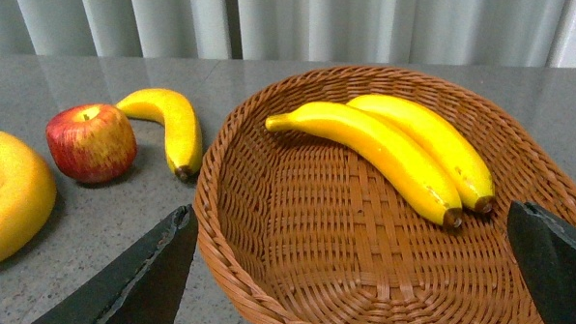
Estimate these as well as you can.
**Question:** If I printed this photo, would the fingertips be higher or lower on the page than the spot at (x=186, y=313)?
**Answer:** higher

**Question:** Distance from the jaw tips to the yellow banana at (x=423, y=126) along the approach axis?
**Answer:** around 235 mm

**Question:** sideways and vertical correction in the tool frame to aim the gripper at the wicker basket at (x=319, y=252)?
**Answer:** left by 1 mm, then down by 145 mm

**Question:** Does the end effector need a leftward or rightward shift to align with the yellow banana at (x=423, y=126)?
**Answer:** right

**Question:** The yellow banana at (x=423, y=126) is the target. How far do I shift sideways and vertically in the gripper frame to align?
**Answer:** right by 97 mm, then down by 110 mm

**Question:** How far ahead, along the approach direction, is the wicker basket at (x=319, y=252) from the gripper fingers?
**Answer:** around 116 mm

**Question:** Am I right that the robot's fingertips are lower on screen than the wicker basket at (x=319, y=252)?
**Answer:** no

